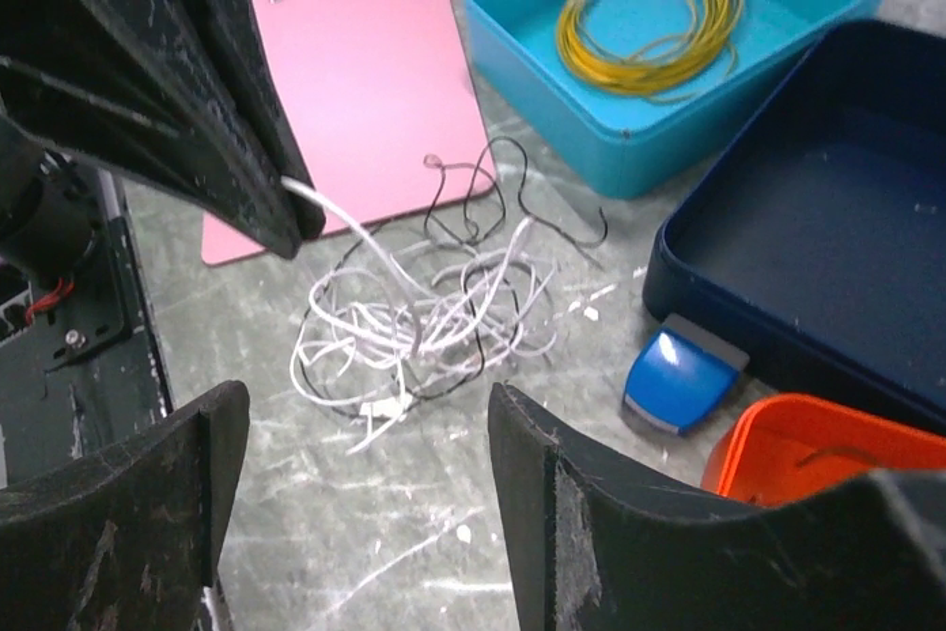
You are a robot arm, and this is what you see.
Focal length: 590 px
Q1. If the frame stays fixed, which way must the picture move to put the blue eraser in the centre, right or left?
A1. left

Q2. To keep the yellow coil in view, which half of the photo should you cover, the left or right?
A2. left

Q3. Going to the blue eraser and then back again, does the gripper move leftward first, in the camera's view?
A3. no

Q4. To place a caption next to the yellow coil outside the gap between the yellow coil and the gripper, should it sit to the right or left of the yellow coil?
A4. right

